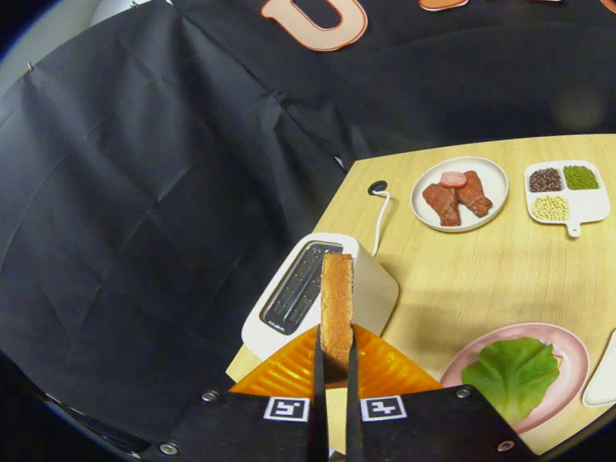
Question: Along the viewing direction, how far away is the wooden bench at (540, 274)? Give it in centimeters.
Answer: approx. 26.6 cm

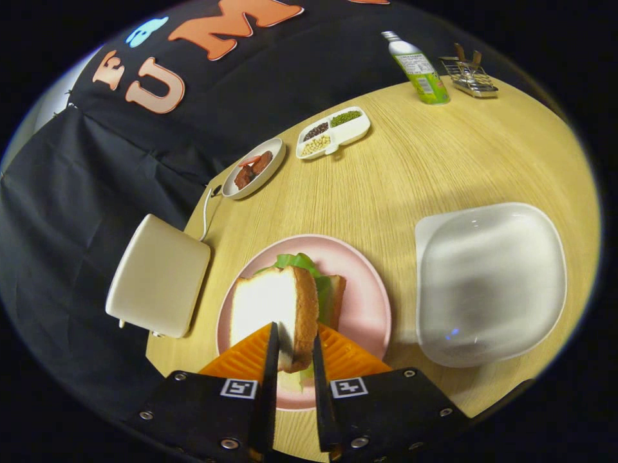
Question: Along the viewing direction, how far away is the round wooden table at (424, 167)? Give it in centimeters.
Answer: approx. 21.3 cm

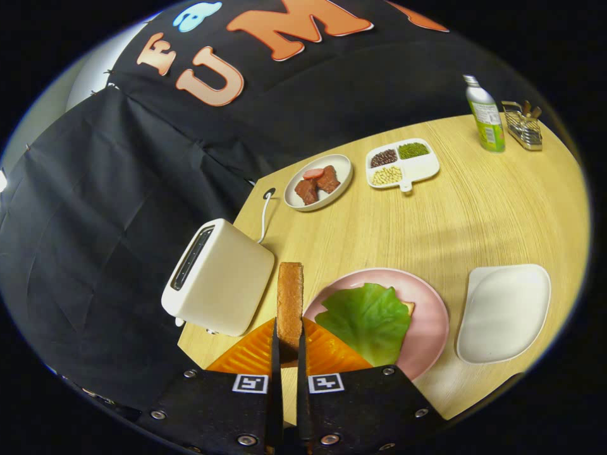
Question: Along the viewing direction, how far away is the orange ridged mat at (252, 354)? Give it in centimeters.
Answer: approx. 8.6 cm

